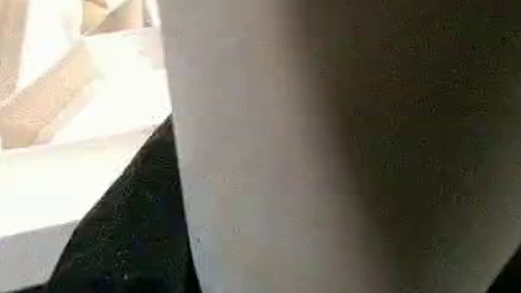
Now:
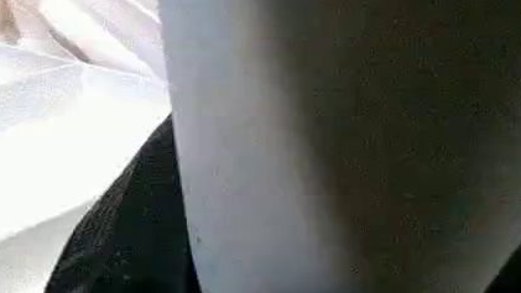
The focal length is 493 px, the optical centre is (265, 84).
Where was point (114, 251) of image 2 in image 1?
on the gripper
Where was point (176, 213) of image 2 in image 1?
on the gripper
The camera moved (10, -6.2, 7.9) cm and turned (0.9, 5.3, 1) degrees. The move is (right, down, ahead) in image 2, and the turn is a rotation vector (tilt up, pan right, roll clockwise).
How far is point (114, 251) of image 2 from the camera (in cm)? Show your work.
Same point in image 1: it moves with the camera, so can't triangulate
Depth: about 7.0 cm
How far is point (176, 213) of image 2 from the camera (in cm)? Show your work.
Same point in image 1: it moves with the camera, so can't triangulate
Depth: about 7.8 cm
